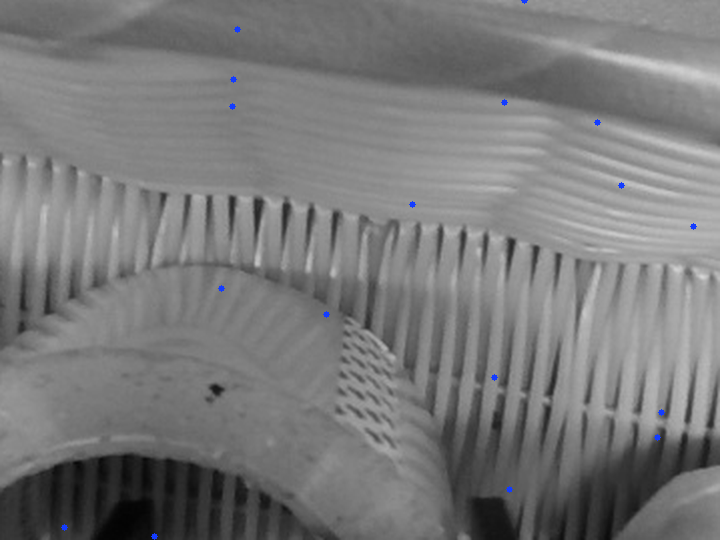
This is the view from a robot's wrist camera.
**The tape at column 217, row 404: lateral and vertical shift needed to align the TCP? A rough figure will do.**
0.01 m left; 0.04 m up

